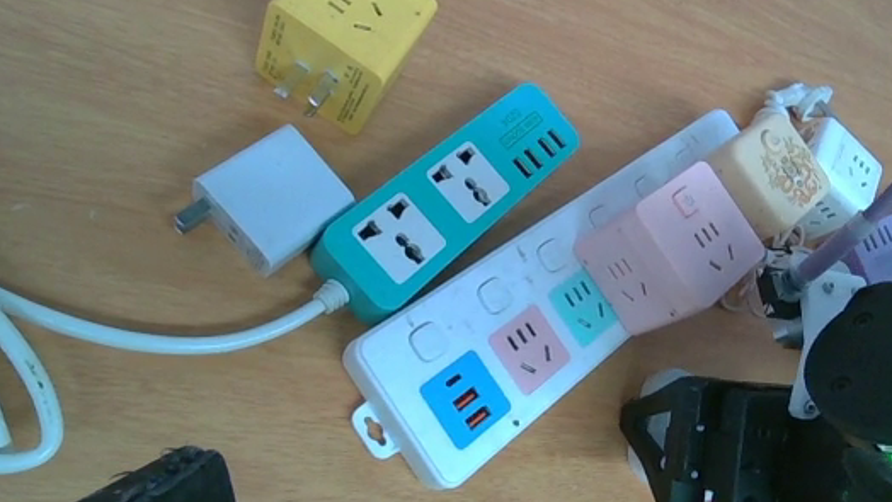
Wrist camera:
Starting at the middle of the photo, does the path to the pink cube adapter head away from or towards the right border?
Towards

To crop the pink cube adapter out of the photo while keeping the white power strip at (499, 361), which edge should you trim from: top or bottom?
Top

Would a right-to-left scan of this photo reach the teal strip at (448, 198) before the cream cube at (773, 171)?
No

If every pixel's x is replaced by image width minus x, does the teal strip at (448, 198) then sit to the left or right of the white charger?
Left

Which half of the photo should I crop off to keep the white cube at (841, 162), right or left?
Left

From the wrist camera's view, which side of the white charger faces toward the gripper: right or left?
Right

